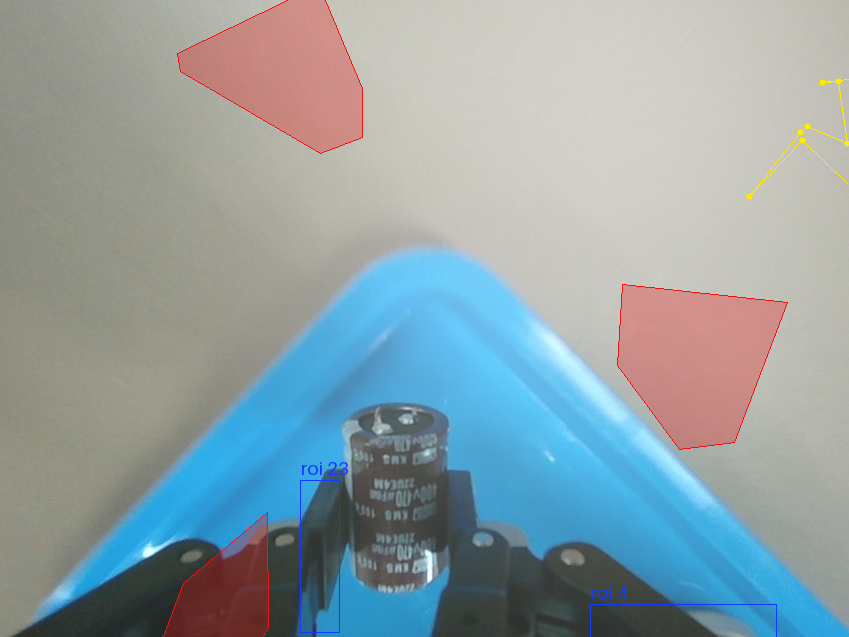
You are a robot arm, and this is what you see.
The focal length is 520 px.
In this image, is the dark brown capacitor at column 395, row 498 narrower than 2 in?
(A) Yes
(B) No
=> (A) Yes
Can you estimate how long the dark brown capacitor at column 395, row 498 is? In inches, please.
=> 2 in
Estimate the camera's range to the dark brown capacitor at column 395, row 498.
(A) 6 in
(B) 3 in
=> (A) 6 in
